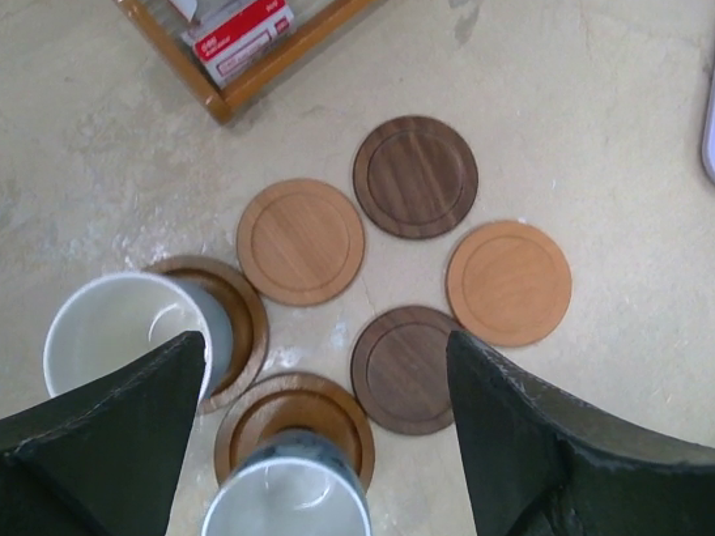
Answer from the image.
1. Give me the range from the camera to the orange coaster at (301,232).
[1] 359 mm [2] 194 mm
1
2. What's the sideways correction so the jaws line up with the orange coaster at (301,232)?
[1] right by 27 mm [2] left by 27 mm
2
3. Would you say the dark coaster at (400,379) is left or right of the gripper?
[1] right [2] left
1
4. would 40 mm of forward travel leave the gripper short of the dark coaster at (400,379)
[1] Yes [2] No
1
